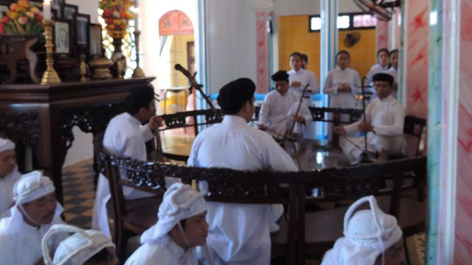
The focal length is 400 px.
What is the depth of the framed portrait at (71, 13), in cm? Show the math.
Edges: (70, 4), (70, 21)
Actual size ≈ 30.3 cm
Size in pixels = 21 - 4 = 17 px
Distance from the camera = focal length * actual size / size in pixels = 400 * 30.3 / 17 = 712.9 cm
